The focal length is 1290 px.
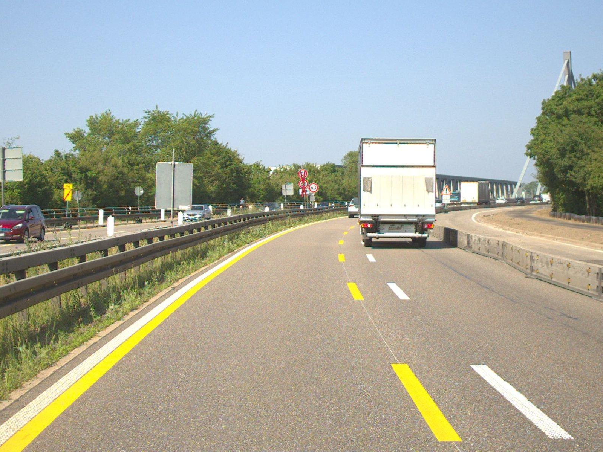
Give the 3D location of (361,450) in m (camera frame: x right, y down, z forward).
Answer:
(0.37, 1.36, 7.92)

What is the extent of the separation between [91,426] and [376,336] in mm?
6234

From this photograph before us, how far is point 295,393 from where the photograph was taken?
33.4ft

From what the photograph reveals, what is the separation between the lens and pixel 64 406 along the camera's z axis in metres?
9.46

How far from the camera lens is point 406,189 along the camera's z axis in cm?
3877

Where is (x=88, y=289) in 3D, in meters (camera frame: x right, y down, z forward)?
(-2.93, 0.87, 17.67)

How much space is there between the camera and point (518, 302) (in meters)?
19.3

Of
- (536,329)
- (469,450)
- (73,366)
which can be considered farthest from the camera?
(536,329)

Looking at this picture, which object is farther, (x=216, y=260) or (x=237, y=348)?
(x=216, y=260)

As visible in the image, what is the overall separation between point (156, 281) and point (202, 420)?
13453 millimetres

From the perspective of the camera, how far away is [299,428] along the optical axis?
8.59 metres

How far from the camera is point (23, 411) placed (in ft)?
30.2

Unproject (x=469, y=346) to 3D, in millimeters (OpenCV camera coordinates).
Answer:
(1759, 1256, 13588)

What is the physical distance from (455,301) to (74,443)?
38.9 ft

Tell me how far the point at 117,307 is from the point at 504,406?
8.51 m

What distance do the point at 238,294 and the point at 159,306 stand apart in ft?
7.39

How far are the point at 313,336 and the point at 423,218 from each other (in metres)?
24.8

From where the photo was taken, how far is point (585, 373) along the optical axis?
37.3 ft

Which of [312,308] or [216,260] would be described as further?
[216,260]

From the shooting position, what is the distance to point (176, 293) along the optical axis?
20278 mm

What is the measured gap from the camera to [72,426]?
8529 mm

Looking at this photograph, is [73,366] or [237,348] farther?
[237,348]

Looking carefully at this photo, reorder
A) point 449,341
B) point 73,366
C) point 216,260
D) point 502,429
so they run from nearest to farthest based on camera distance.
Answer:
point 502,429, point 73,366, point 449,341, point 216,260
